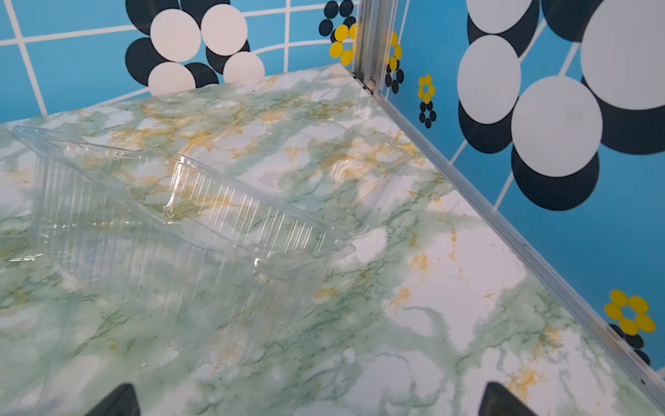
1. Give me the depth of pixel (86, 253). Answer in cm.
24.3
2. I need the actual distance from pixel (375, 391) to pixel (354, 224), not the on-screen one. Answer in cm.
11.9
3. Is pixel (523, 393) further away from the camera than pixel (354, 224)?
No.
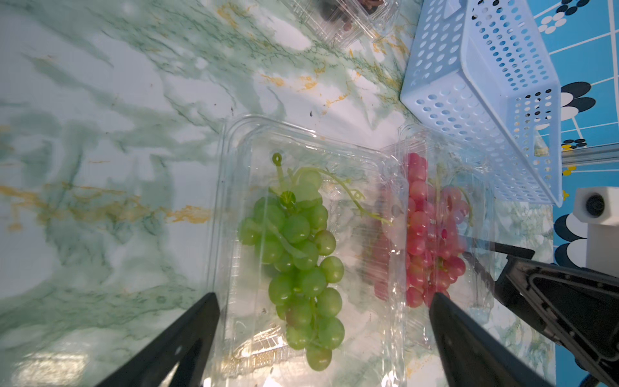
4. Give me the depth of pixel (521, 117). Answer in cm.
45.1
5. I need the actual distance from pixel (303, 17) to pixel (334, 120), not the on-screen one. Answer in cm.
9.7
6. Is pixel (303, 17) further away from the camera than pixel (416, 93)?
No.
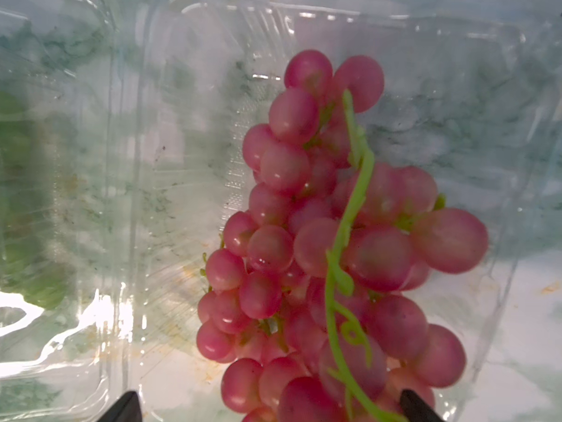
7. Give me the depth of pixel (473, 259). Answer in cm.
9.0
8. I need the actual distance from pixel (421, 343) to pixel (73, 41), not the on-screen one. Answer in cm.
21.4
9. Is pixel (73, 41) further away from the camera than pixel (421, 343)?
Yes.
